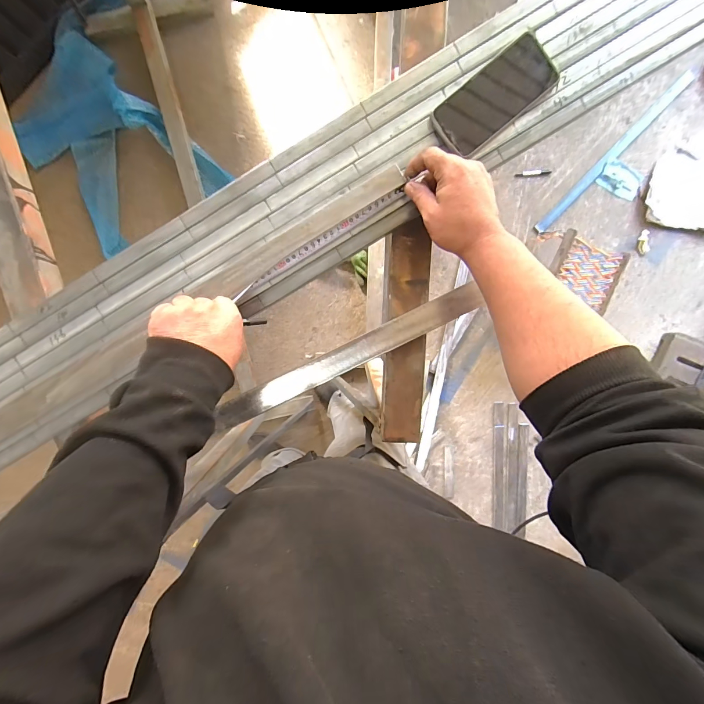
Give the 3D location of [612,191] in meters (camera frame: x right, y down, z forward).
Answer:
(0.962, -0.593, 1.237)

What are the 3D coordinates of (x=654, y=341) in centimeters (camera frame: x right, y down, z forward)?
(119.2, -4.0, 132.1)

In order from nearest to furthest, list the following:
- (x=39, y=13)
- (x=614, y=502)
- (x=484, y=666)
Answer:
1. (x=484, y=666)
2. (x=614, y=502)
3. (x=39, y=13)

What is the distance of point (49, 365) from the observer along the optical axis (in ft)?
1.531

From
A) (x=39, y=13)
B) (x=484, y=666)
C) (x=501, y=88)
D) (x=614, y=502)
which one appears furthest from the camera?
(x=39, y=13)

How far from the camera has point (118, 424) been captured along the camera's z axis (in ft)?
0.938

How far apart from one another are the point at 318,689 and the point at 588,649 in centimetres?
13.4

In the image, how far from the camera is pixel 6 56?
106.4cm

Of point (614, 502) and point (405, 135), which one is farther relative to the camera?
point (405, 135)

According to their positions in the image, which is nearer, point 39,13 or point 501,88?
point 501,88

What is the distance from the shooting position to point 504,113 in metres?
0.427

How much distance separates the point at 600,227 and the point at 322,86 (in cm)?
114.6

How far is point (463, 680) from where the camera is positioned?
0.158 meters

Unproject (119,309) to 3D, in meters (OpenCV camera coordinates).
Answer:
(-0.317, -0.057, 0.456)

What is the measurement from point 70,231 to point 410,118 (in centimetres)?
139.5

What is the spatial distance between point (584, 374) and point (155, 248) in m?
0.521

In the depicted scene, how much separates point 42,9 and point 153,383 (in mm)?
1629

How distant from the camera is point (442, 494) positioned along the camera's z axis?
1406mm

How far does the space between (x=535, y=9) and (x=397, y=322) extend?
0.432m

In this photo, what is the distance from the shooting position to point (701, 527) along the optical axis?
18.9cm

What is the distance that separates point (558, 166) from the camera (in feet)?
4.063

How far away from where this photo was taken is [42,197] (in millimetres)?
1177

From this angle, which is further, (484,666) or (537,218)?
(537,218)
